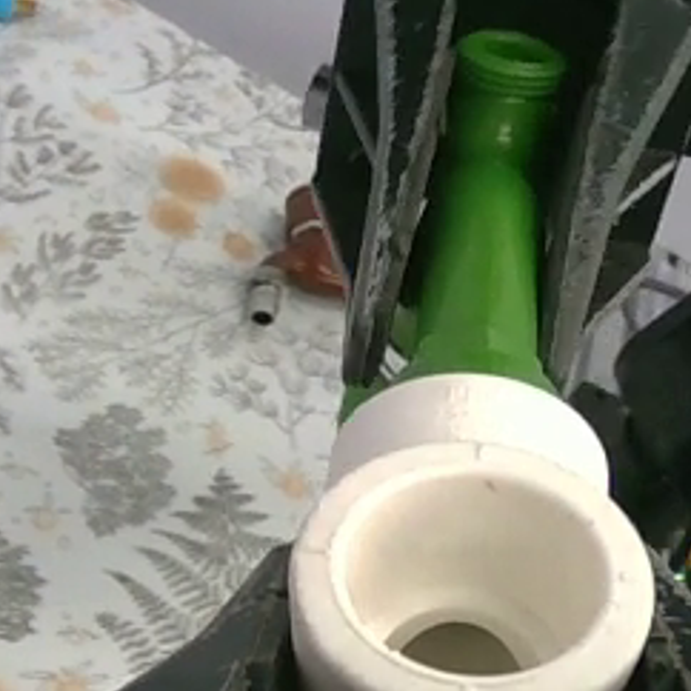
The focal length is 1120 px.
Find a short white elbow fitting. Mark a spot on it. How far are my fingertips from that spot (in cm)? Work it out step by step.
Where the fingertips would meet: pixel (470, 573), depth ≈ 14.9 cm
Short white elbow fitting: pixel (472, 578), depth ≈ 11.8 cm
Forward = object depth - fingertip depth = 11.8 - 14.9 = -3.1 cm
Right of the fingertips ≈ 0.1 cm
Down from the fingertips ≈ -0.4 cm
Straight-line distance = √(forward² + right² + down²) = √((-3.1)² + 0.1² + (-0.4)²) = 3.1 cm
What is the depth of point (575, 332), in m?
0.180
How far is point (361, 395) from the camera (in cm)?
18.5
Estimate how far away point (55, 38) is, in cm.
68.1
